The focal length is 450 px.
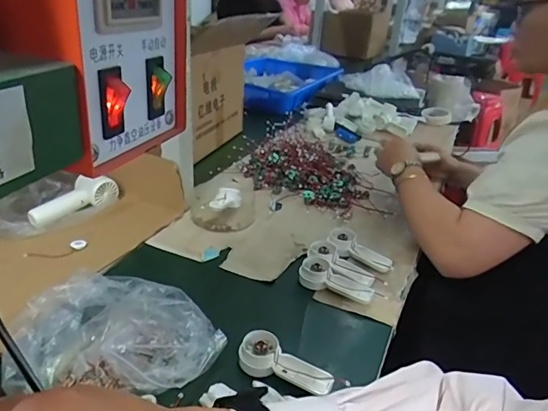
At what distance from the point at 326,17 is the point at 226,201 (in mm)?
2029

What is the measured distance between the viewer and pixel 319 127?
129.5cm

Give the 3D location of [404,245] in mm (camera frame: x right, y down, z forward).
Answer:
(222, 68, 760)

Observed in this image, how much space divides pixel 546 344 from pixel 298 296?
44.8 cm

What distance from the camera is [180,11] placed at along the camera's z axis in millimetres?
236

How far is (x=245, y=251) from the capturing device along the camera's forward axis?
0.715 metres

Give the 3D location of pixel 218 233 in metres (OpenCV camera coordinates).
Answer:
(-0.092, 0.046, 0.748)

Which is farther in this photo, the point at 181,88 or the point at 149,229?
the point at 149,229

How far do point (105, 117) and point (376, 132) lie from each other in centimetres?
121.4

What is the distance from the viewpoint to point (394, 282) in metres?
0.658

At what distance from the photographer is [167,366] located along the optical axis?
0.501m

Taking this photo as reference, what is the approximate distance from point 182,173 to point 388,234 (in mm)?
376

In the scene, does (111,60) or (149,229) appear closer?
(111,60)

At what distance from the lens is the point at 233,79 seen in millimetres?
1118

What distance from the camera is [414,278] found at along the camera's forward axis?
2.252 feet

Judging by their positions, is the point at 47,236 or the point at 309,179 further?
the point at 309,179

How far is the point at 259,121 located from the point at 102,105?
1.262 meters

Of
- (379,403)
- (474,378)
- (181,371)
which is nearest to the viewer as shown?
(379,403)

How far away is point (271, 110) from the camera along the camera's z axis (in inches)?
57.13

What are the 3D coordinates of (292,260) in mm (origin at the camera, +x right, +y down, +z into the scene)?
(29, 86, 699)

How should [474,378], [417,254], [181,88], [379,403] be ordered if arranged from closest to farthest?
[181,88]
[379,403]
[474,378]
[417,254]

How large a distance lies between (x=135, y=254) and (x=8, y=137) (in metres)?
0.579

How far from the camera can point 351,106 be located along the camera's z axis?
138.3 cm
